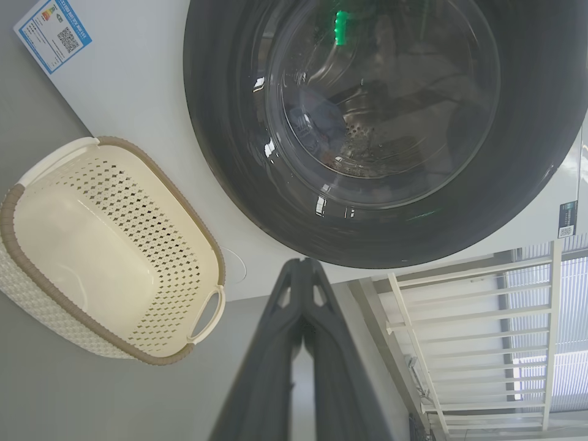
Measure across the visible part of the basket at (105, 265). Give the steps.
Actual span ≈ 23.1 cm
Endpoints: (48, 326), (177, 190)
Span in pixels = √((177 − 48)² + (326 − 190)²) = 187 px
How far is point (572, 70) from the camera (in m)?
0.29
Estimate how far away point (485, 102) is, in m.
0.36
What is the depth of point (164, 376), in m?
0.51
